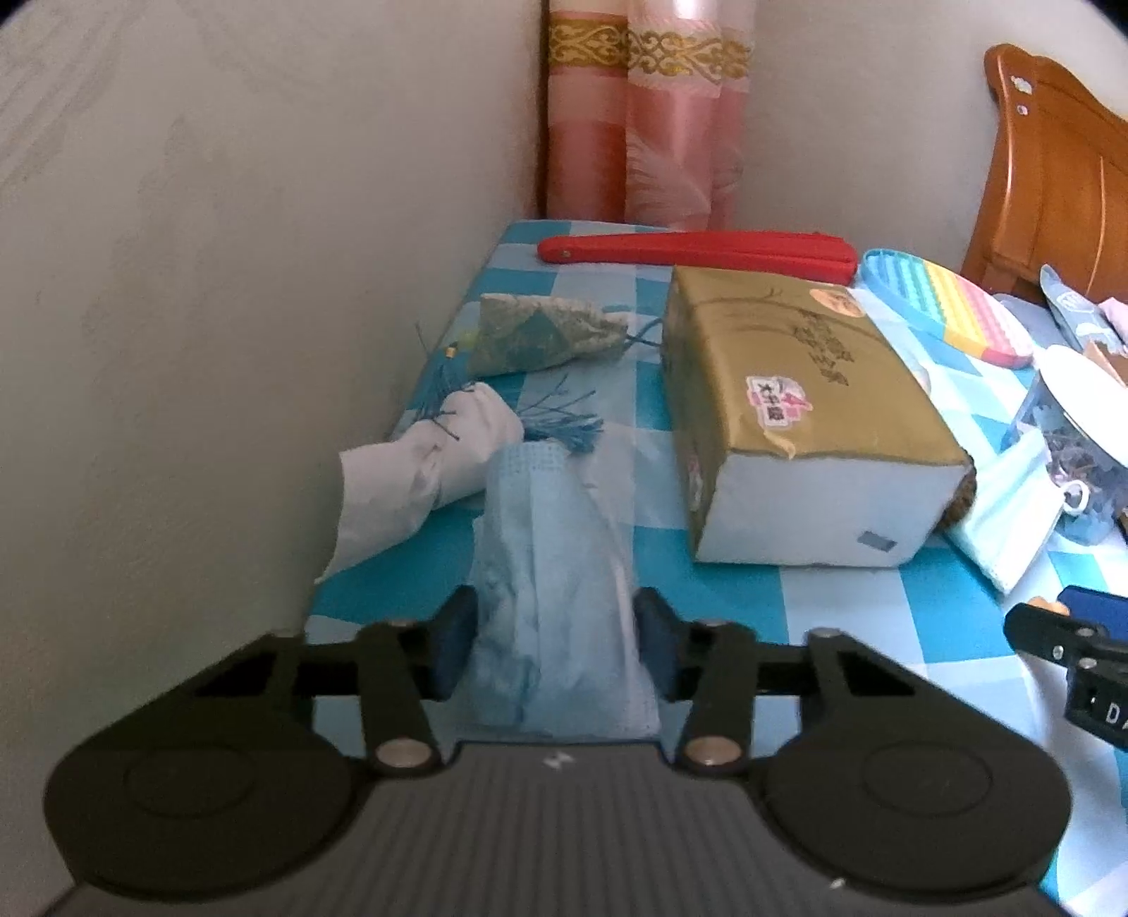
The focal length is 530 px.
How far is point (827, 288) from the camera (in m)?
0.224
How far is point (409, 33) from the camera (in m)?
0.164
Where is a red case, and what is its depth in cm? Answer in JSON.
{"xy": [812, 256], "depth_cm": 38.1}
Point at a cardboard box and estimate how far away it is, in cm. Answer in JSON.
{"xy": [812, 447], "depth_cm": 14.2}
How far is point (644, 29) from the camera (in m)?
0.370
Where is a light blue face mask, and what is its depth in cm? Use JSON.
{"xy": [554, 660], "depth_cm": 11.9}
